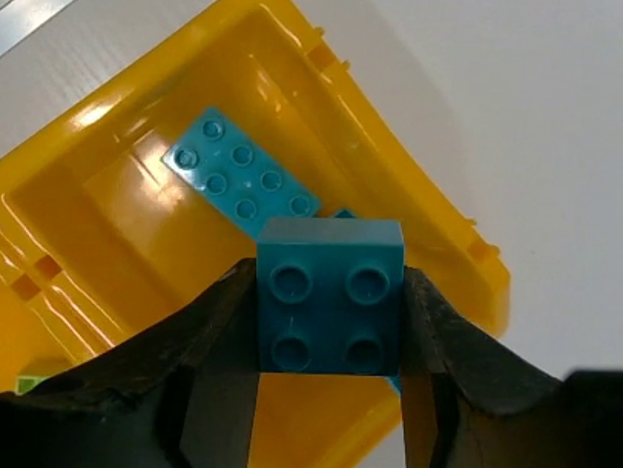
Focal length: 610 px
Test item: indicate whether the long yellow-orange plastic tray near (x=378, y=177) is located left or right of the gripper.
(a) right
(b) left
a
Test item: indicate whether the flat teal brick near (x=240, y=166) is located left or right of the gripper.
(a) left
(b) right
a
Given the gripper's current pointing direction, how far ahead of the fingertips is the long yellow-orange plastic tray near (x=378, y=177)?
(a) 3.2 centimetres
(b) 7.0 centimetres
b
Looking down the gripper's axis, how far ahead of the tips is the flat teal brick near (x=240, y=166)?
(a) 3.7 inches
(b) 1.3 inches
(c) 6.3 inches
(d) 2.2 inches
a
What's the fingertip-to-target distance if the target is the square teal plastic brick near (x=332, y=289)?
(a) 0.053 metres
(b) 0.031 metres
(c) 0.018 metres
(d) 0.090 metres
c
